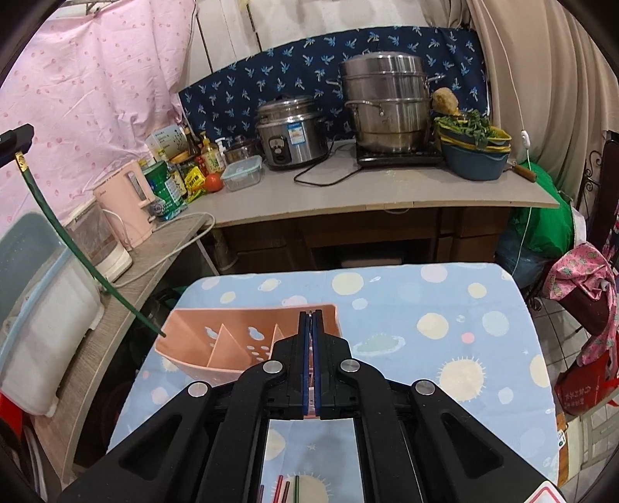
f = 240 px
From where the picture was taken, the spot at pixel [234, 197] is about 758mm away.
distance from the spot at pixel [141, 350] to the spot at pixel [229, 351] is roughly 564mm
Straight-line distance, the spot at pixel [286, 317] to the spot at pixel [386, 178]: 560mm.
